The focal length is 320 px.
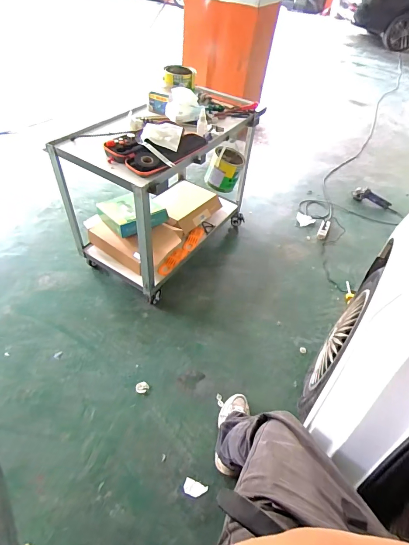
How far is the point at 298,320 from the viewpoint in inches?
66.22

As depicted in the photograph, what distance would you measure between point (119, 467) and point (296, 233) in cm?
168.8

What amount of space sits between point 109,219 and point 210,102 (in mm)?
788

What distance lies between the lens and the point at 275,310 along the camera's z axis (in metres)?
1.668

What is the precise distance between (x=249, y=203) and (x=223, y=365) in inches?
48.75

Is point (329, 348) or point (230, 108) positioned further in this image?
point (230, 108)

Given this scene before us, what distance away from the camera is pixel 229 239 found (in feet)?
6.716

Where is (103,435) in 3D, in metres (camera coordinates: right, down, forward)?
(-0.383, 0.618, 1.195)

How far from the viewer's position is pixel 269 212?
89.99 inches

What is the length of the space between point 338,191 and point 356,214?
282mm

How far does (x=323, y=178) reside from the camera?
2605 mm

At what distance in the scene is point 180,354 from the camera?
4.763 feet

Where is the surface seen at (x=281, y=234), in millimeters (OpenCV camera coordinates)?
(560, -274, 2288)

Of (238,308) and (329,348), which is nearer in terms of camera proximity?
(329,348)

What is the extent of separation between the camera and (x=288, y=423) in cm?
73.0

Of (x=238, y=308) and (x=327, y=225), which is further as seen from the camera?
(x=327, y=225)

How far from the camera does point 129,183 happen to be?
3.592 ft

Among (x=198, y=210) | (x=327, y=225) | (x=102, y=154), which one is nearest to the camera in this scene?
(x=102, y=154)

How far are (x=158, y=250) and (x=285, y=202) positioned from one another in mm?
1221

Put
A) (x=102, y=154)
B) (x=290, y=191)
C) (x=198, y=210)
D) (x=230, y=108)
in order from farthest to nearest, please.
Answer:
1. (x=290, y=191)
2. (x=198, y=210)
3. (x=230, y=108)
4. (x=102, y=154)

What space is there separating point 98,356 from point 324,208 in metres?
1.868

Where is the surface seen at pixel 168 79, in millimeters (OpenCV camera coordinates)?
(-169, -906, 1478)

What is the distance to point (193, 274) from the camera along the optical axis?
5.895ft
